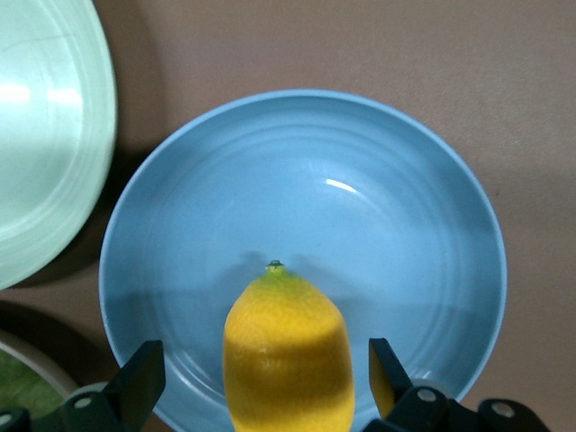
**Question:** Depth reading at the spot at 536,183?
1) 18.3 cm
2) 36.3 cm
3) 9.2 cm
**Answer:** 1

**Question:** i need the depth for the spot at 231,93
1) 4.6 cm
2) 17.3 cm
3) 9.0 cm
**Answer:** 2

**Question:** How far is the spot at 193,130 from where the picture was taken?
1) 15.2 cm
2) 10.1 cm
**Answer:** 1

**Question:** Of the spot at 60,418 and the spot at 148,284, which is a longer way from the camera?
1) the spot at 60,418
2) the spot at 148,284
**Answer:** 2

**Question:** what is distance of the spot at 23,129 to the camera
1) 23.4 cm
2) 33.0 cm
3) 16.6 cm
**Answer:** 3

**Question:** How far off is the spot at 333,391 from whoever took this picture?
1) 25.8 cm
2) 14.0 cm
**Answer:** 2

